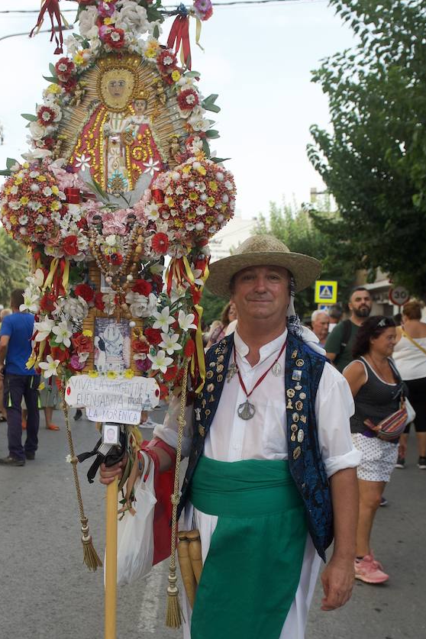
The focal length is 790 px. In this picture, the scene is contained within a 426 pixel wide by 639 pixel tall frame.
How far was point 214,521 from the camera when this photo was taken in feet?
9.14

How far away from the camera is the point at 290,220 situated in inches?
1628

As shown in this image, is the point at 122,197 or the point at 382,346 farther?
the point at 382,346

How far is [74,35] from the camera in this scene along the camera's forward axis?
2.85m

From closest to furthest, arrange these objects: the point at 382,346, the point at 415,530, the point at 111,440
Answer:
the point at 111,440 → the point at 382,346 → the point at 415,530

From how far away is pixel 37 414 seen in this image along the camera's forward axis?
1018 cm

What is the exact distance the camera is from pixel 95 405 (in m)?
2.67

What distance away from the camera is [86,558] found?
2.98 m

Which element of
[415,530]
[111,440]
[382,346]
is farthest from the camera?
[415,530]

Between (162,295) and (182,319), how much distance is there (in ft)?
0.37

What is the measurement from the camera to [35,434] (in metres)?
9.66

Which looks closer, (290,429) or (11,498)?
(290,429)

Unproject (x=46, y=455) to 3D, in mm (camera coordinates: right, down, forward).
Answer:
(-2129, 1743, 10009)

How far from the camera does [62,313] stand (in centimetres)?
274

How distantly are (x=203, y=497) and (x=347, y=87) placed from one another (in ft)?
42.3

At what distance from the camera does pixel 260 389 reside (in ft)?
9.15

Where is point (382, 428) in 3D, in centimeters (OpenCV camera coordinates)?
(113, 73, 534)

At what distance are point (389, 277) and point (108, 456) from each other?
1862cm

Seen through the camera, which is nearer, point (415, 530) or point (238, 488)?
point (238, 488)

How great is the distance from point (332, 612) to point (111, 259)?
3175 mm

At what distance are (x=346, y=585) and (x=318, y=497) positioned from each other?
337 mm

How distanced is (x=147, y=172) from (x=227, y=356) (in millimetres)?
717

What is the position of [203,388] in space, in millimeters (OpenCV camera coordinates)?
(-35, 252, 2898)
